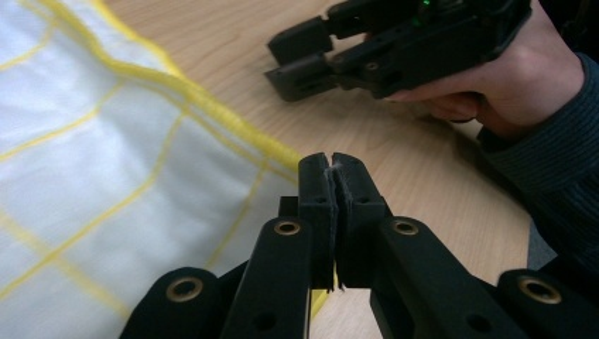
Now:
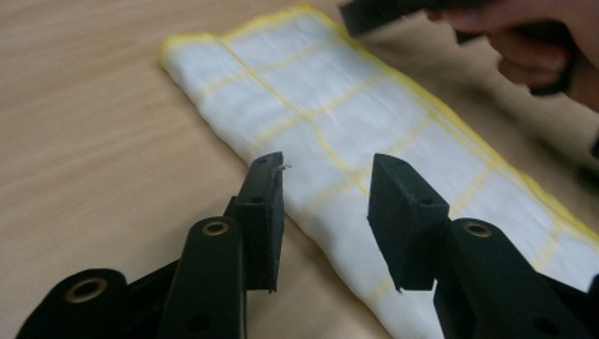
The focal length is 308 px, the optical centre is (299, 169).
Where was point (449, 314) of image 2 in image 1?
on the gripper
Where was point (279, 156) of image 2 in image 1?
moved
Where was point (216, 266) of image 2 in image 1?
on the gripper
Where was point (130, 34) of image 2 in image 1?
out of view
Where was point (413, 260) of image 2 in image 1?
on the gripper
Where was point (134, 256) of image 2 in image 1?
out of view
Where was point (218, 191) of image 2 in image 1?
out of view
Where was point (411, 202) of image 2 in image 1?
on the gripper
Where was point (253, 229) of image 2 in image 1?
on the gripper
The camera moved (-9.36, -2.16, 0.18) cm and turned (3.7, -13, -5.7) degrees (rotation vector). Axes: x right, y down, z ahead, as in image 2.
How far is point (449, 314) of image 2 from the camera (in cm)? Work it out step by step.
Same point in image 1: it moves with the camera, so can't triangulate
Depth ≈ 6.5 cm
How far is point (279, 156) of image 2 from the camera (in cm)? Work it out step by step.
Same point in image 1: it moved, so can't triangulate
Depth ≈ 10.7 cm
